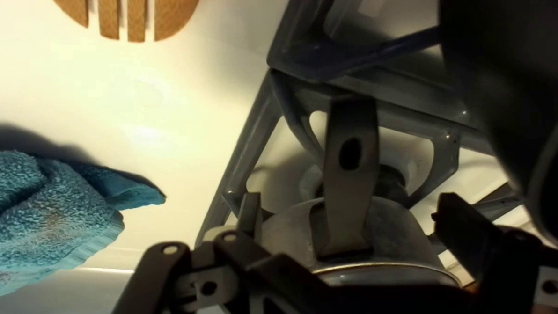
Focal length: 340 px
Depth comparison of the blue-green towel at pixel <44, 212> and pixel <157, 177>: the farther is pixel <157, 177>.
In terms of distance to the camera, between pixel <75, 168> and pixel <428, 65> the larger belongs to pixel <75, 168>.
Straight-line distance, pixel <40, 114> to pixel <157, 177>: 0.080 meters.
